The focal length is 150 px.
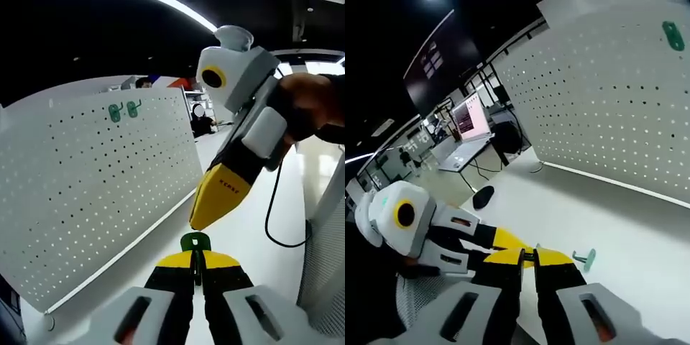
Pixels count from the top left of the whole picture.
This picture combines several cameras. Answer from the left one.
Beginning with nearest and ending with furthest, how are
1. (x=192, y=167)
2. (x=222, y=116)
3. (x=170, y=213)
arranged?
(x=170, y=213), (x=192, y=167), (x=222, y=116)

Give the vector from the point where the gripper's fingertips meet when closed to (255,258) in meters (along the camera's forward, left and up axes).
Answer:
(0.088, -0.127, -0.098)

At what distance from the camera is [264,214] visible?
0.303 metres

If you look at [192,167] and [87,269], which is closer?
[87,269]

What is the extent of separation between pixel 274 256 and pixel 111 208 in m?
0.348

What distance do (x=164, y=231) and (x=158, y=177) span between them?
0.147 metres

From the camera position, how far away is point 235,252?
0.241 m

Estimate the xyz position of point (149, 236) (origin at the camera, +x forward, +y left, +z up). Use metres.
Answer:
(0.375, 0.066, -0.168)

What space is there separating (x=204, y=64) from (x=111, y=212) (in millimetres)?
327

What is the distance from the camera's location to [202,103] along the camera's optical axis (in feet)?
13.671

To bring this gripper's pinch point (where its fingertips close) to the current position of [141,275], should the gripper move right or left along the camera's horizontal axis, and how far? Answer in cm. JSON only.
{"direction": "left", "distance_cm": 8.8}

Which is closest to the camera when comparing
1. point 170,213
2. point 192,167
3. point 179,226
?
point 179,226

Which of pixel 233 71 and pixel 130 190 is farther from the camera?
pixel 130 190

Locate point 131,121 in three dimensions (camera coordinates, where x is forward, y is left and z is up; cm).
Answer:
(35.8, 10.4, 12.6)

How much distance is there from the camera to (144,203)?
38.7 centimetres

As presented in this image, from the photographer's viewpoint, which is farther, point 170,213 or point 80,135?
point 170,213

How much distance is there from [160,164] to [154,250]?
228 mm

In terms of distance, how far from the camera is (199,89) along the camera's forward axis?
419.0 cm

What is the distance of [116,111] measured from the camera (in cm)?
32.4

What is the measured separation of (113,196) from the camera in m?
0.326

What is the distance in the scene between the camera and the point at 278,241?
0.218m

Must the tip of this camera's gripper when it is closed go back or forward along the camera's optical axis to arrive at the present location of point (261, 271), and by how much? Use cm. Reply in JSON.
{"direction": "forward", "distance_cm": 5.8}

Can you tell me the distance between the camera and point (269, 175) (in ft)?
1.514

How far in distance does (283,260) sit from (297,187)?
0.882 ft

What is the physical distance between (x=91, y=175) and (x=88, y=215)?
0.084m

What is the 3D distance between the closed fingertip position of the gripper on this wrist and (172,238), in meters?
0.245

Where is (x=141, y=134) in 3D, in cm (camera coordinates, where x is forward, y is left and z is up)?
(38.0, 8.2, 9.9)
